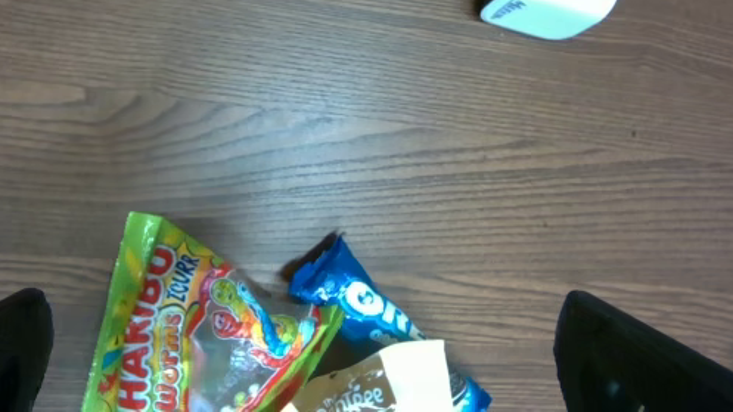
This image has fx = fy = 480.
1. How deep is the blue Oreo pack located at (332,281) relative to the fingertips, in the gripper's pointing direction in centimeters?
20.0
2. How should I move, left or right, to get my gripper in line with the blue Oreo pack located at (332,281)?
right
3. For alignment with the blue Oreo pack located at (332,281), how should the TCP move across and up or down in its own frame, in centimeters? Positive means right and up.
2.6, -16.8
